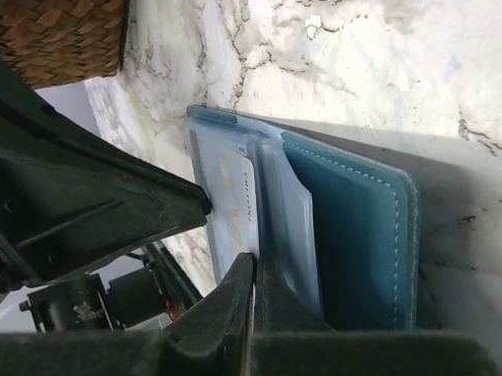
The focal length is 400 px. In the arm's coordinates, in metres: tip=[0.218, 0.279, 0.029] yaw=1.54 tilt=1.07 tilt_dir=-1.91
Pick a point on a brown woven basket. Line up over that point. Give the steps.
Brown woven basket: pixel (51, 16)
Going straight down, the gripper lands at: (296, 246)
Offset right in the picture ≈ -0.177 m
Offset up in the picture ≈ 0.065 m
Picture right, in the arm's axes = (cos(yaw), sin(yaw)) = (cos(1.54), sin(1.54)) = (0.031, 1.000)
Picture up, in the arm's axes = (-sin(yaw), cos(yaw)) = (-1.000, 0.031)
Move = offset right · picture right + offset up · picture up = -0.177 · (0.031, 1.000) + 0.065 · (-1.000, 0.031) = (-0.070, -0.175) m
New position = tip + move = (0.218, 0.279) + (-0.070, -0.175) = (0.148, 0.104) m
Distance to move = √((-0.070)² + (-0.175)²) = 0.188 m
Lined up before moving (within 0.02 m)? 0.188 ≥ 0.02, so no
